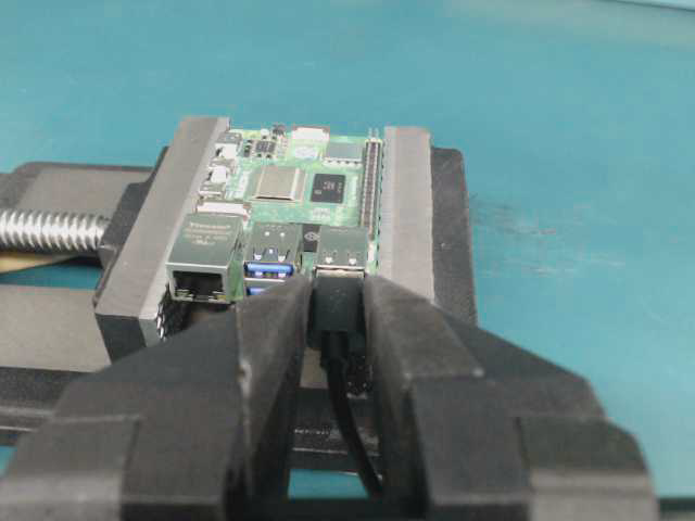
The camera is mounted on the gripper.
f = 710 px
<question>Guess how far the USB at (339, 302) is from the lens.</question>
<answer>0.172 m</answer>
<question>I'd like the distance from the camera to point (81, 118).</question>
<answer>0.369 m</answer>
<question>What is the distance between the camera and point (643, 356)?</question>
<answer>0.253 m</answer>
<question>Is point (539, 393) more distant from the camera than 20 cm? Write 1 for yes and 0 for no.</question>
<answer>0</answer>
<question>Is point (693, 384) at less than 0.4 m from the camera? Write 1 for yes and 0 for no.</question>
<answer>1</answer>
